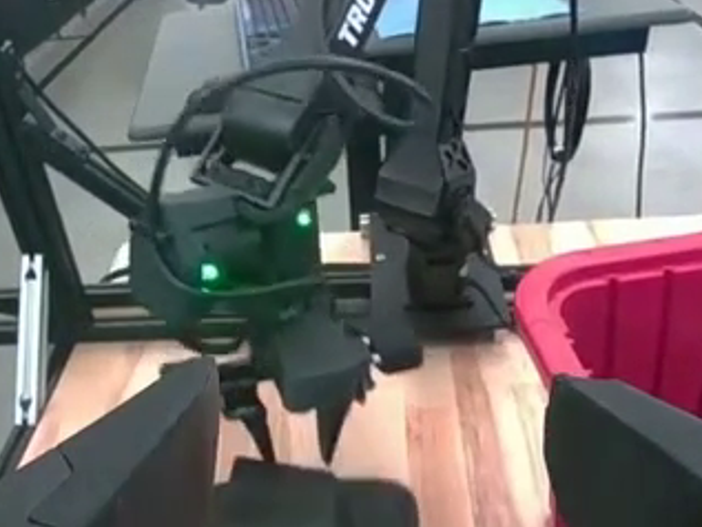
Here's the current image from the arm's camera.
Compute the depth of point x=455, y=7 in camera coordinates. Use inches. Approx. 21.4 inches.
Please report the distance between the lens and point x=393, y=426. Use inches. Approx. 23.4 inches.
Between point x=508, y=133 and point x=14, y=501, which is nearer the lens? Point x=14, y=501.
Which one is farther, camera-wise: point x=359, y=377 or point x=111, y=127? Point x=111, y=127.
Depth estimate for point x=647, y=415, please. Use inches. Approx. 3.3 inches.
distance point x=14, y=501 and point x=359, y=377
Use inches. Approx. 15.6 inches.
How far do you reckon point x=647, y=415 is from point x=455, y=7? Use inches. Approx. 19.9 inches.
